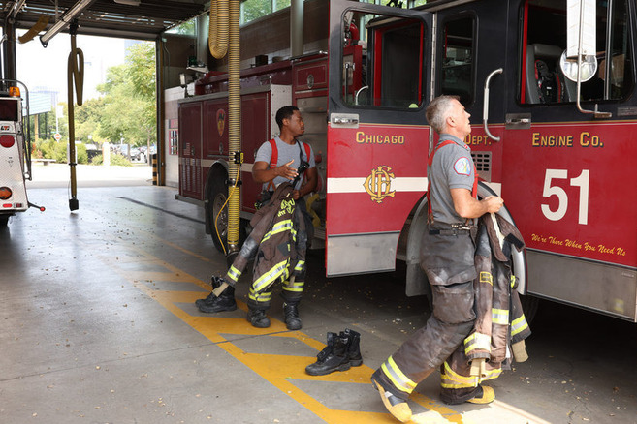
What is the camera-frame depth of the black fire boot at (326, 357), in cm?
458.6
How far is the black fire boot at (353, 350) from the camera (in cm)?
465.6
